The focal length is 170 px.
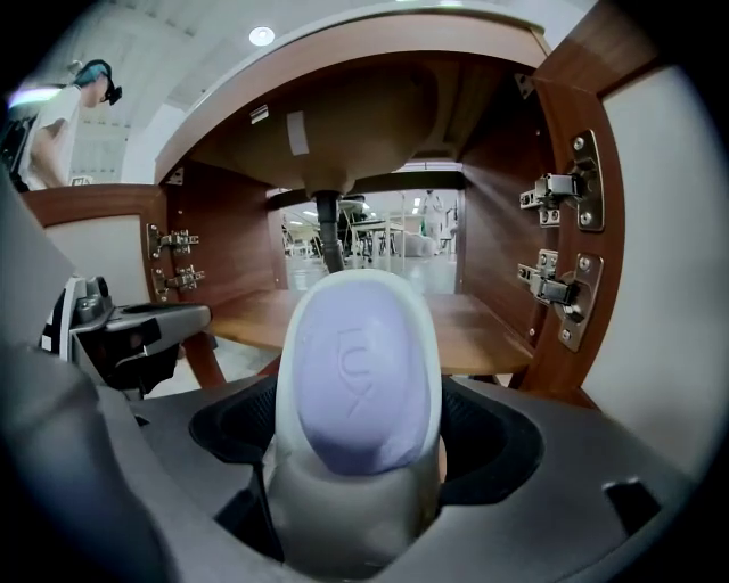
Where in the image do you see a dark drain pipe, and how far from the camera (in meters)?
(330, 232), 0.292 meters

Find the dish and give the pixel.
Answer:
[353, 501]

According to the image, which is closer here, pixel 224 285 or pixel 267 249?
pixel 224 285

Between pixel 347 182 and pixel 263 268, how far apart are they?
0.36 metres

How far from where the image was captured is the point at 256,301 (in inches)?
14.39

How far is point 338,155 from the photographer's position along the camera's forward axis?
0.711ft

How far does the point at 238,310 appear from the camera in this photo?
0.31 m

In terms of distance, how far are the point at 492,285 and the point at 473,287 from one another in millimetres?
85

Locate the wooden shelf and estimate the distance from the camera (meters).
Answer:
(477, 329), 0.196 meters

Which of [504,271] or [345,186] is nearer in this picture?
[504,271]

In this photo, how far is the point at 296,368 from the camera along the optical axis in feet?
0.26

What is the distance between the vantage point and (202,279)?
0.950ft

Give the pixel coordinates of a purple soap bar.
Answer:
(360,375)

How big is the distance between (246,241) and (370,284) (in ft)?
1.53

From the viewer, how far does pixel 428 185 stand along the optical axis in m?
0.37

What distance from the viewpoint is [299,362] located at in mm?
79

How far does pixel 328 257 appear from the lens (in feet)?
1.02

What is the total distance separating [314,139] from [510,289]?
33.0cm

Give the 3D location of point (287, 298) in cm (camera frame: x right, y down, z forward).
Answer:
(-16.3, 1.3, 36.4)

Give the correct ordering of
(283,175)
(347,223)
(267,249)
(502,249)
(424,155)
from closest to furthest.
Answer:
(502,249) → (283,175) → (424,155) → (267,249) → (347,223)

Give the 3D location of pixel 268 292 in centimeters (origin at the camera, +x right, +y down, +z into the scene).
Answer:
(-25.4, -0.3, 43.7)
